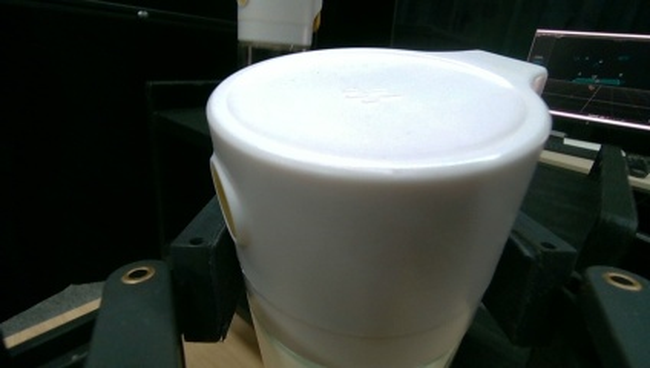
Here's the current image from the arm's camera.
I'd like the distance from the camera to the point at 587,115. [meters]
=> The point at 587,115 sits about 1.98 meters away.
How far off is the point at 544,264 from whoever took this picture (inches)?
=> I'd say 3 inches.
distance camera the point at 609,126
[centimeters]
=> 194 centimeters.
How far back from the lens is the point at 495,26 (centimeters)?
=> About 236 centimeters.
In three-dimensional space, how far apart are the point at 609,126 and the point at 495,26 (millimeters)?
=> Estimated: 993 millimeters.
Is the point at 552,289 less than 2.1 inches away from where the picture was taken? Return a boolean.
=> false
